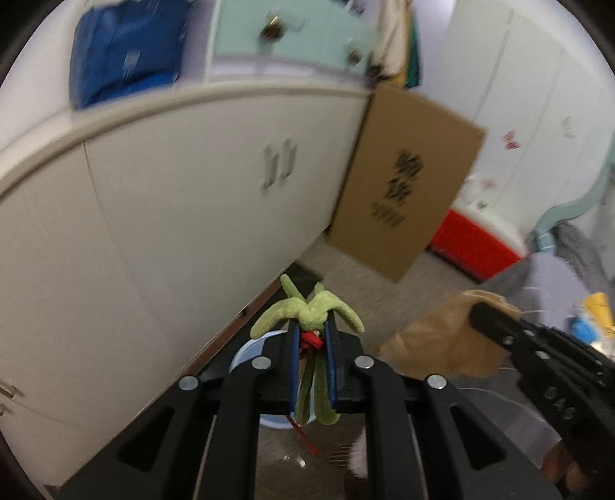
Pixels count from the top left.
Query: I want the one farther from the camera, the limp green plush scrap near 308,312 or the red box near 477,242. Use a full sentence.
Result: Looking at the limp green plush scrap near 308,312 and the red box near 477,242, the one further back is the red box.
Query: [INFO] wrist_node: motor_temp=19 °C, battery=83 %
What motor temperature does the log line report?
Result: The log line reports a motor temperature of 19 °C.
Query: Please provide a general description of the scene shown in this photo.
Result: The photo looks down into an indoor space with white cabinets along the left side and a brown cardboard box standing on the floor. A black gripper occupies the foreground, with a limp green item with a red band at its tips. Various other belongings are visible on the counter and along the right side.
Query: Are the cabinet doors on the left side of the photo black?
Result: No, they are white.
Query: What's the camera depth reading for the point near 246,352 in metres? Use a full sentence.
Result: The depth of the point near 246,352 is 0.541 metres.
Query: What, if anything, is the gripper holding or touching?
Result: The gripper appears to be holding a limp green item with a red band around it.
